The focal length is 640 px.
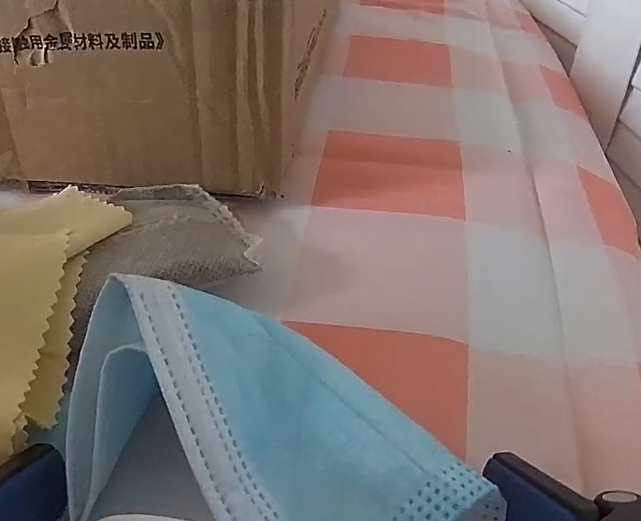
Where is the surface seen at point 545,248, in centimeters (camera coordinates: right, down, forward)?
(8.0, -0.5, 21.9)

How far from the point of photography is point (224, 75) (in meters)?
0.19

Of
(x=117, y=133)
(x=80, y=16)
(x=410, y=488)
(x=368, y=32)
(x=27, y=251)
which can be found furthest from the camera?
(x=368, y=32)

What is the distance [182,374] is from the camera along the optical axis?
115 mm

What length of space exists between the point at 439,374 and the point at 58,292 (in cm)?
10.4

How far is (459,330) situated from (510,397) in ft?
0.09

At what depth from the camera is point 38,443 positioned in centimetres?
12.7

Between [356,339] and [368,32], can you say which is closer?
[356,339]

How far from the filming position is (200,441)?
0.11m

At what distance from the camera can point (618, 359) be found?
181 millimetres

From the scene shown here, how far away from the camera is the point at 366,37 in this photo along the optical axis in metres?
0.35

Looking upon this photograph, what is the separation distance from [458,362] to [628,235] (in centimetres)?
10.6

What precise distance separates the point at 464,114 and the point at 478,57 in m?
0.08

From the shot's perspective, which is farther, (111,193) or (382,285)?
(111,193)

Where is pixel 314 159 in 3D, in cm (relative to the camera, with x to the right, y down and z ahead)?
(-0.2, -3.9, 24.9)

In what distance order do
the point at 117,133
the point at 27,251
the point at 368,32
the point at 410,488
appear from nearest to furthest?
the point at 410,488 → the point at 27,251 → the point at 117,133 → the point at 368,32

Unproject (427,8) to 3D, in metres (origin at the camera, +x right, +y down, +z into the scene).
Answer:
(0.072, -0.166, 0.399)

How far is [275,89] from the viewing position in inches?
7.66

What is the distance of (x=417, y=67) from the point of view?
325 mm

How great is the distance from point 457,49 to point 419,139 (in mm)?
115

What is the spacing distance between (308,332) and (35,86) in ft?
0.40

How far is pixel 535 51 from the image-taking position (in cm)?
36.7

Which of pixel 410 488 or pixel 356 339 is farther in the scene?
pixel 356 339
